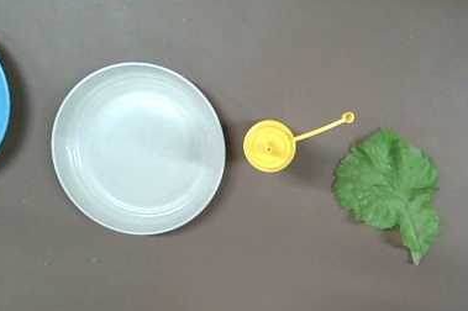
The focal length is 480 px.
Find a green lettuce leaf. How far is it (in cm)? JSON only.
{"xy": [384, 179], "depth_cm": 57.7}
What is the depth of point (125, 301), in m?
0.60
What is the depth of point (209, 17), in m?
0.55
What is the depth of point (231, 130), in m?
0.57
